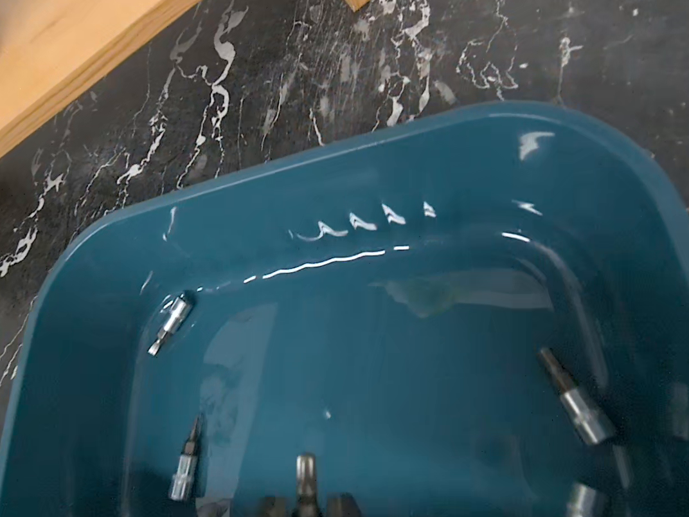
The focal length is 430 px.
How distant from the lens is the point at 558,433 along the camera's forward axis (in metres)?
0.164

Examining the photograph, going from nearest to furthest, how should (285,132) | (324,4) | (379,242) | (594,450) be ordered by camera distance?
(594,450)
(379,242)
(285,132)
(324,4)

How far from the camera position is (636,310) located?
0.477 ft

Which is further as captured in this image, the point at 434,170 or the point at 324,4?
the point at 324,4

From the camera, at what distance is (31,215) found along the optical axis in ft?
1.065

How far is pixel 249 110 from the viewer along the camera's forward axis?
0.285m

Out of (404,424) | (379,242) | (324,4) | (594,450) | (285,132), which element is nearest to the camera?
(594,450)

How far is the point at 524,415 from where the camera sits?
0.170 meters

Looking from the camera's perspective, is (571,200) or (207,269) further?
(207,269)

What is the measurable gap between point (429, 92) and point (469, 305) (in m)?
0.117

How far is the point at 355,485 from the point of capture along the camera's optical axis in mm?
180

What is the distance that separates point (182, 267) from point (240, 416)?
8.0cm

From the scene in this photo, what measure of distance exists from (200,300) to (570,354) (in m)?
0.181

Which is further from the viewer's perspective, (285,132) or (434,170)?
(285,132)

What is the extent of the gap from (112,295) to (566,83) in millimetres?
248

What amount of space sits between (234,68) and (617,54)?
228 mm

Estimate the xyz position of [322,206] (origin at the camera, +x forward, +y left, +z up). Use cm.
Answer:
(19.2, 1.1, 2.1)

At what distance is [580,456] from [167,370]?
19.5cm

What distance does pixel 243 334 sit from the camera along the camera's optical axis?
0.733ft

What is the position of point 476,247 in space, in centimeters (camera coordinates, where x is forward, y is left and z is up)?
(19.8, -5.7, 0.4)

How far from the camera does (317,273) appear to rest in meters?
0.221

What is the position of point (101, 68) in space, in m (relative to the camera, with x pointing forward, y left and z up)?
(0.242, 0.143, 0.103)

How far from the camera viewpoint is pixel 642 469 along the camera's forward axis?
148 mm
